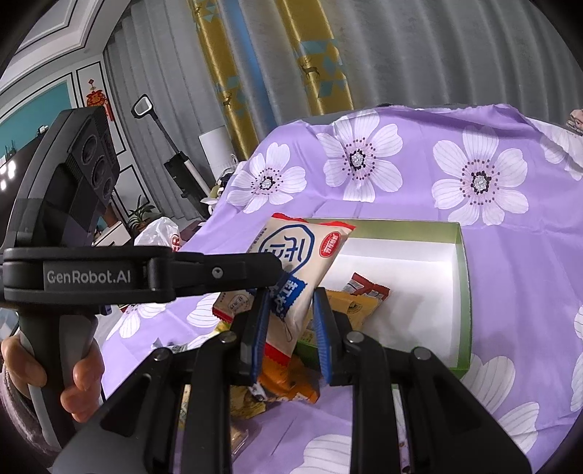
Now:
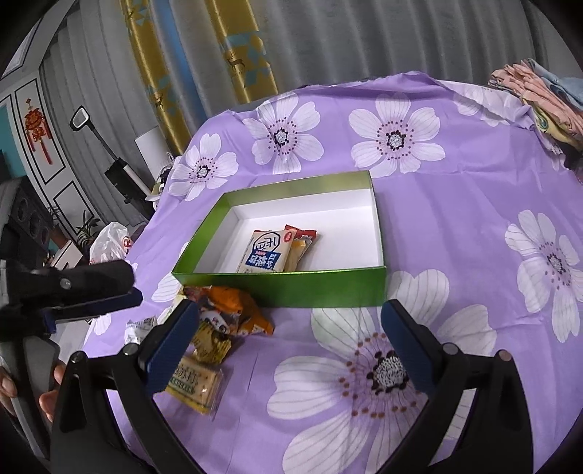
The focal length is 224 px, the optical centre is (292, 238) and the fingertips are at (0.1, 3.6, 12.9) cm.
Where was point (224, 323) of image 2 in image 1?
[262, 393]
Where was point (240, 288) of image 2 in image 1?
[291, 354]
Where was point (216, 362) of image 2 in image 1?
[243, 415]
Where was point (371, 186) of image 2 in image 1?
[459, 242]
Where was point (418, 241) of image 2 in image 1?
[494, 315]
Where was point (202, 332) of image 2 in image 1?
[236, 391]
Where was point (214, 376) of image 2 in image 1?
[238, 435]
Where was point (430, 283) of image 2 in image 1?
[498, 374]
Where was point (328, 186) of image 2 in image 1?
[410, 233]
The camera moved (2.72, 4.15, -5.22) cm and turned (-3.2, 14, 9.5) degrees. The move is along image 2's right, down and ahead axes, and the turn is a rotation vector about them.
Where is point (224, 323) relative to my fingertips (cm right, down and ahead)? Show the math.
In image 1: (262, 393)
Lens distortion: too large to triangulate
Estimated depth ~ 20.3 cm
Right of the camera ~ -6.8 cm
Down from the camera ~ 8.4 cm
Offset = (right, down, depth) - fingertips = (-6.8, 8.4, 20.3) - (0.1, 3.6, 12.9) = (-6.9, 4.8, 7.4) cm
Between the fingers? no
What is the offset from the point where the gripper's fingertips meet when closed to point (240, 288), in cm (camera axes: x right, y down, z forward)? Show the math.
In image 1: (291, 354)
Lens distortion: too large to triangulate
Estimated depth ~ 25.5 cm
Right of the camera ~ -6.2 cm
Down from the camera ~ 6.0 cm
Offset = (right, down, depth) - fingertips = (-6.2, 6.0, 25.5) - (0.1, 3.6, 12.9) = (-6.3, 2.4, 12.6) cm
Between the fingers? no
